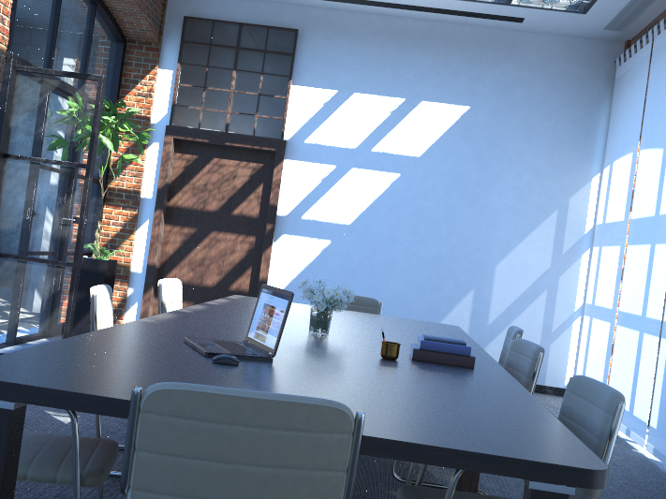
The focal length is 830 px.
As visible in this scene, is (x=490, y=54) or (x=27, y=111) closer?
(x=27, y=111)

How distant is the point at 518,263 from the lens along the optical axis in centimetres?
929

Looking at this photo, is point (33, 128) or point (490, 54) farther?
point (490, 54)

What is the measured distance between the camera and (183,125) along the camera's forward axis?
31.1ft

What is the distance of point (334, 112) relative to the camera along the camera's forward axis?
9.43m

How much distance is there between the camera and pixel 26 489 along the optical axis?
381 cm

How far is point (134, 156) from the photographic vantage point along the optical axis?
338 inches

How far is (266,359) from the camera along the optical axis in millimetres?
3232

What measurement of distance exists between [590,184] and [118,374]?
7.64 m

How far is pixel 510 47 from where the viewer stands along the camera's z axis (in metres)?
9.31

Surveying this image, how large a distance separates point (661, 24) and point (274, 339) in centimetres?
596

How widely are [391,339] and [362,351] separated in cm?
81

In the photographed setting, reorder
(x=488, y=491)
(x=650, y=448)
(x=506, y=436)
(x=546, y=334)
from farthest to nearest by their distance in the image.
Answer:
(x=546, y=334), (x=650, y=448), (x=488, y=491), (x=506, y=436)

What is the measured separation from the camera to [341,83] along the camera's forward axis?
9.43 meters

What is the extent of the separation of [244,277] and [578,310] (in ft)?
12.4

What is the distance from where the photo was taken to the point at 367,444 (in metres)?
2.16

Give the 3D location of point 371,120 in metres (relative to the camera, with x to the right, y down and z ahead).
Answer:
(0.44, -1.47, 9.40)

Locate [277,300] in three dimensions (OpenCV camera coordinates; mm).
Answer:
(-226, 206, 3388)

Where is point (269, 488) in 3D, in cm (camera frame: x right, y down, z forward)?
(-15, 57, 197)

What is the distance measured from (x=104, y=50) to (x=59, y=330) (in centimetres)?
360

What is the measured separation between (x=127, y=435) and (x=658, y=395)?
18.0 feet

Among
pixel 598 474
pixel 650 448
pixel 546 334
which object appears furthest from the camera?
pixel 546 334

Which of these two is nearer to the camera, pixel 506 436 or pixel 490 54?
pixel 506 436
